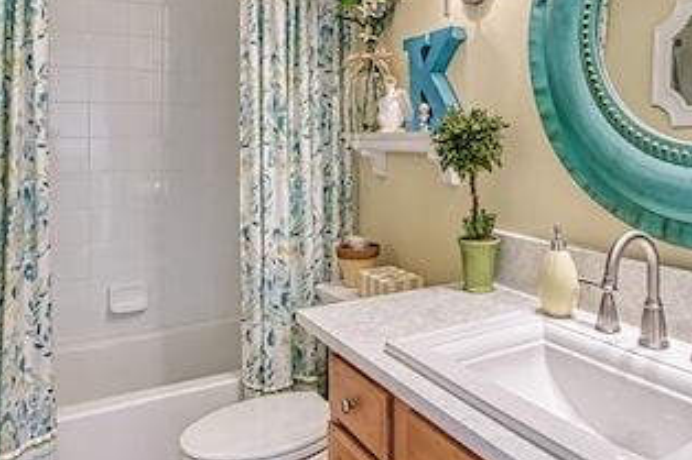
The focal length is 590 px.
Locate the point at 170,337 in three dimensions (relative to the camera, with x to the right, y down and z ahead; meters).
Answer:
(-0.84, 0.51, 3.13)

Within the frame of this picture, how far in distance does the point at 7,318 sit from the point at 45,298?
0.11 m

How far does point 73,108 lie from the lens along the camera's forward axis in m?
2.83

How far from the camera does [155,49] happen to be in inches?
116

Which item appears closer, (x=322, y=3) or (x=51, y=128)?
(x=322, y=3)

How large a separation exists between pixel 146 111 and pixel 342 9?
50.3 inches

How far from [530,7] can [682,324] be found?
894mm

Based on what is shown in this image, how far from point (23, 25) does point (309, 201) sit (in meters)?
1.10

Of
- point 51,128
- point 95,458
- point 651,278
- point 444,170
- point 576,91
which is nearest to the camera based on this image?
point 651,278

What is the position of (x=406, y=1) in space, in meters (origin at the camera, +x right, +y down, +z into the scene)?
(0.23, -0.85, 2.08)

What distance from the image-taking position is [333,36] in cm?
234

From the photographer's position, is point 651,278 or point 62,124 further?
point 62,124

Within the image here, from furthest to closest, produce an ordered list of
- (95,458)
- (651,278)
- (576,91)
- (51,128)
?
(51,128) > (95,458) > (576,91) > (651,278)

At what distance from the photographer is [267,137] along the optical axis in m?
2.22

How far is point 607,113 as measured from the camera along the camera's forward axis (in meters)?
1.29

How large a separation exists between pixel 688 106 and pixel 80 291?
2.71 m

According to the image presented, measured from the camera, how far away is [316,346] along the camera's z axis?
7.83ft

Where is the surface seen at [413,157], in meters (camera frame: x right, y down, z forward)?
(0.26, -0.27, 2.11)

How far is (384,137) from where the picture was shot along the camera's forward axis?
204 centimetres

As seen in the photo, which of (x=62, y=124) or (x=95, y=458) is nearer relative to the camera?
(x=95, y=458)

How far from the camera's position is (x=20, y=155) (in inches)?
76.3

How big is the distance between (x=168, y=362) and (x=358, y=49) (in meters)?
1.83

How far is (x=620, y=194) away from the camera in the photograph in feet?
4.23
